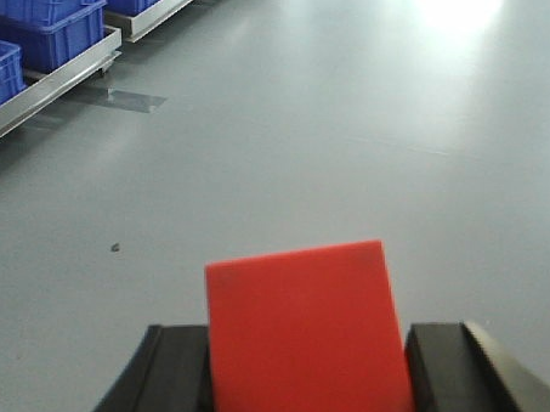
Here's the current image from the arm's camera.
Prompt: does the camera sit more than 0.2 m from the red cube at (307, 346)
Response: No

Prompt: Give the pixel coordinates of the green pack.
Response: Can't see any green pack

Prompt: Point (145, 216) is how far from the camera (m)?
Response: 1.81

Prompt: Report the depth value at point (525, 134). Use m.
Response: 2.05

